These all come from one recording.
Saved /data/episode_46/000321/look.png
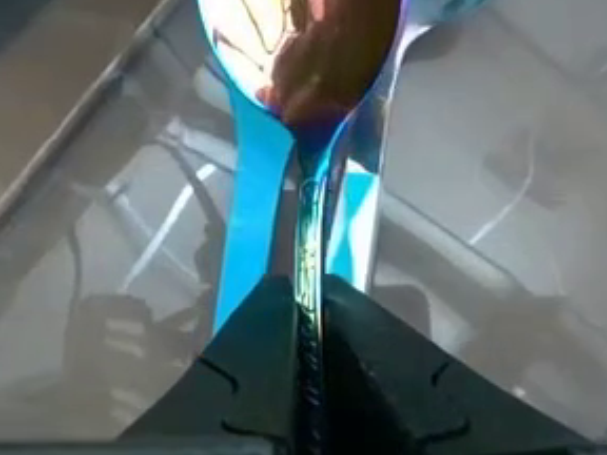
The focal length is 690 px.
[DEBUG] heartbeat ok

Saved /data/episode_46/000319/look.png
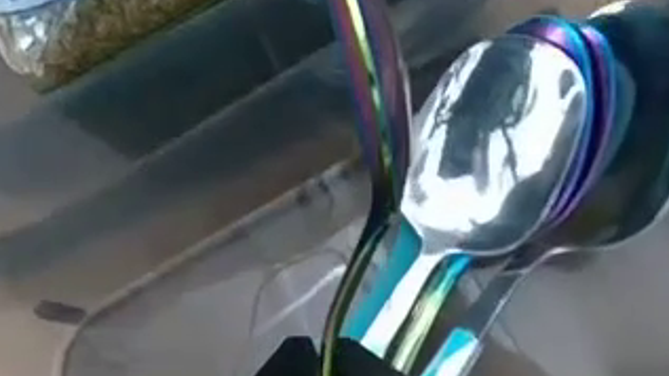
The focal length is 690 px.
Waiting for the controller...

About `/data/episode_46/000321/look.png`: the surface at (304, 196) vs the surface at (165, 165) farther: the surface at (165, 165)
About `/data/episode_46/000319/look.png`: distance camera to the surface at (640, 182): 15.5 centimetres
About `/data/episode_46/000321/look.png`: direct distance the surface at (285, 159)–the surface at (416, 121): 4.1 centimetres
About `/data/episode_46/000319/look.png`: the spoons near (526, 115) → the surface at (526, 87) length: 0.6 centimetres
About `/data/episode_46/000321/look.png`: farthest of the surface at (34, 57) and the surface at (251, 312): the surface at (34, 57)
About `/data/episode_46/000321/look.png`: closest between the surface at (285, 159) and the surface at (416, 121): the surface at (285, 159)
